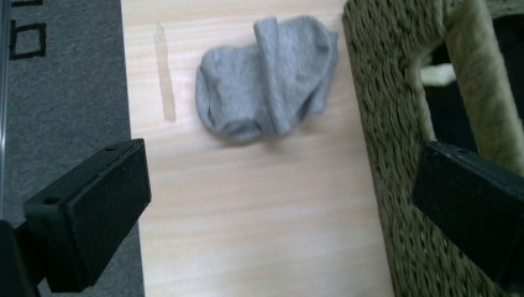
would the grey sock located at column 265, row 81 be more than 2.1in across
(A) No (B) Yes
(B)
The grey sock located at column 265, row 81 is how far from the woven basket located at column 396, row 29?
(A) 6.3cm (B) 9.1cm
(B)
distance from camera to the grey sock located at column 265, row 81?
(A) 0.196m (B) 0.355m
(A)
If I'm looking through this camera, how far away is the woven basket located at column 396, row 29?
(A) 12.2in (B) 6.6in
(B)
